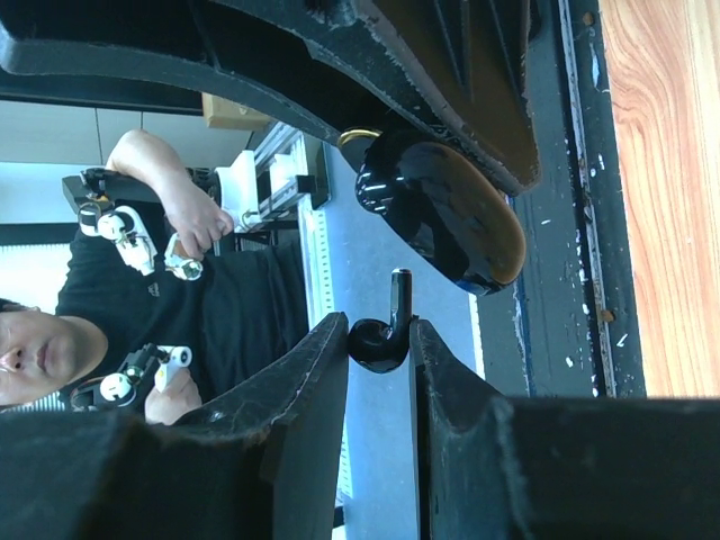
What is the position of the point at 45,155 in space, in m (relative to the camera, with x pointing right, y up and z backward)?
(-2.340, 0.855, -3.770)

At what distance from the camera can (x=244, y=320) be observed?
3.615 ft

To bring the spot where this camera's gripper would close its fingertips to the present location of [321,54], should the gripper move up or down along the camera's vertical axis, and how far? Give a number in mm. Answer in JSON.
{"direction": "up", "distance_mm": 61}

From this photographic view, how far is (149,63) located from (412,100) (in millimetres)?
57

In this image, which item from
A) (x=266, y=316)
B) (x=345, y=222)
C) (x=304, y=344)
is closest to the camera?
(x=304, y=344)

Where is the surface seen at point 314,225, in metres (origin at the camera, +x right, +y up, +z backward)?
(-0.072, 0.072, -0.794)

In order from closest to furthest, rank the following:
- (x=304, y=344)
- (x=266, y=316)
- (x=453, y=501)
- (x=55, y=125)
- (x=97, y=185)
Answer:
(x=453, y=501)
(x=304, y=344)
(x=97, y=185)
(x=266, y=316)
(x=55, y=125)

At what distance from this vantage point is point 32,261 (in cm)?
361.2

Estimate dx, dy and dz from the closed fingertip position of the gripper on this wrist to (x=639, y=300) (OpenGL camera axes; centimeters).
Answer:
(17.0, -0.2, -14.1)

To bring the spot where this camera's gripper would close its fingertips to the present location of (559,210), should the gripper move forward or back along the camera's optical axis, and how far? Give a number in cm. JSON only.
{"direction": "forward", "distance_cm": 19.5}

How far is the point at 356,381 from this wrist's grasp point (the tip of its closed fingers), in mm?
559

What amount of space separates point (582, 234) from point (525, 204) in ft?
0.184

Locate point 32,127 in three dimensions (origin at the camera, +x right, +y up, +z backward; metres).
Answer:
(-2.414, 1.053, -3.734)

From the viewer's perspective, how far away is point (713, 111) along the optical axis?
244 millimetres

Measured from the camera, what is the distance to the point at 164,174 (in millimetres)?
927

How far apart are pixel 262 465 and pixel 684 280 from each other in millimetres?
284

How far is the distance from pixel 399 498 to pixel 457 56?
1.922 feet

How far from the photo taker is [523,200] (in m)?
0.375

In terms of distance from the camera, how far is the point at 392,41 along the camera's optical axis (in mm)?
91

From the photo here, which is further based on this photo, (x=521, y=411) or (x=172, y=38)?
(x=172, y=38)

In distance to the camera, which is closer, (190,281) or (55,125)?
(190,281)

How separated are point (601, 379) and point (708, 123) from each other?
0.179 m

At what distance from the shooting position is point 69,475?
3.4 cm

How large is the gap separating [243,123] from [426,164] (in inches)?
141.83

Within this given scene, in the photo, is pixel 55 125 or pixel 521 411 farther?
pixel 55 125

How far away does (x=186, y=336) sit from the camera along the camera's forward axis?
1074 millimetres

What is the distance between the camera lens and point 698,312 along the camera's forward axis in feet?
0.846
